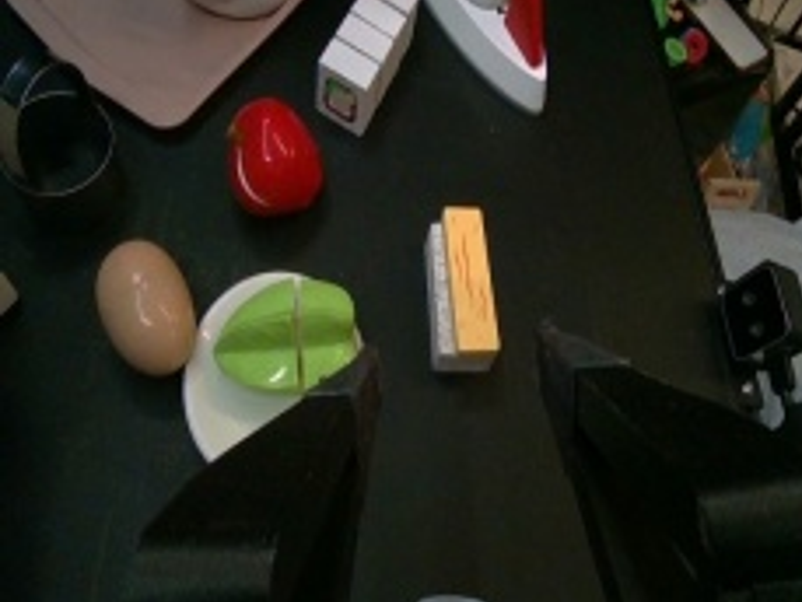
Width of the apple please.
a: 6 centimetres
b: 1 centimetre
c: 3 centimetres
-> a
Please tell me the depth of the apple as seen from the camera.
a: 34 centimetres
b: 109 centimetres
c: 197 centimetres
d: 61 centimetres
-> a
